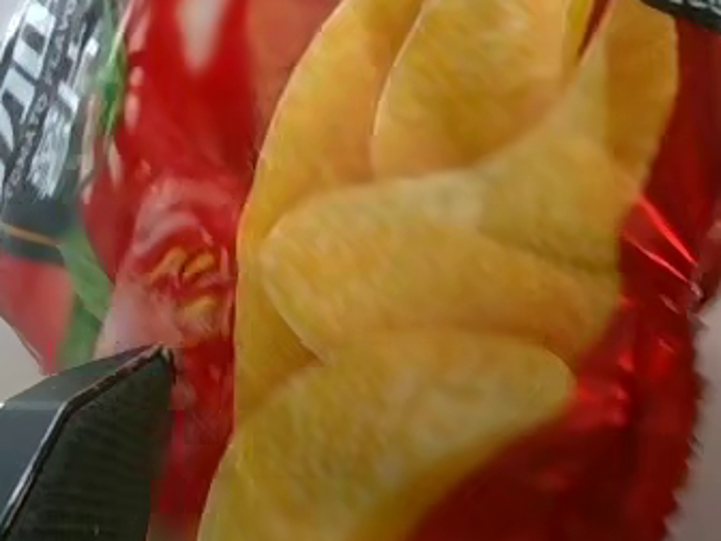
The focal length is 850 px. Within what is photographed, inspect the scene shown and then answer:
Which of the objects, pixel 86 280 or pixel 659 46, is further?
pixel 86 280

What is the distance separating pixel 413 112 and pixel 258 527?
54 millimetres

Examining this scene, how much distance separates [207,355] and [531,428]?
0.147 feet

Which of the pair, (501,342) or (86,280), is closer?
(501,342)

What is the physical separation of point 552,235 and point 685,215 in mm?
14

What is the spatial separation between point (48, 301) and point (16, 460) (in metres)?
0.082

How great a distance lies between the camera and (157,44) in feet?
0.412

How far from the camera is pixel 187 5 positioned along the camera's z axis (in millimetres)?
124

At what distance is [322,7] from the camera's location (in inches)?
4.53

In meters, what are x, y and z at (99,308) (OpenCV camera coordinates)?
(-0.040, 0.006, 0.133)

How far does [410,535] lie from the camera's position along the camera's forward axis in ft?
0.313

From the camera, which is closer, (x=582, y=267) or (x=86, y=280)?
(x=582, y=267)

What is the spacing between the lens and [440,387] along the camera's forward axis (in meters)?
0.095

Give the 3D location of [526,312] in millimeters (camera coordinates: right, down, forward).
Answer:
(19, 5, 94)

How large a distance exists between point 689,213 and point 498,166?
0.022m

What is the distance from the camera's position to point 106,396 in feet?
0.269

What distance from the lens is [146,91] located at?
4.97 inches

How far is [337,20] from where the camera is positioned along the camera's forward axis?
11.3 centimetres

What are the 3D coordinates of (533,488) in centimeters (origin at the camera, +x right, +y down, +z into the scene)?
(1.9, 2.4, 9.3)

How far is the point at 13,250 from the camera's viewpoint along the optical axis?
15.2 centimetres
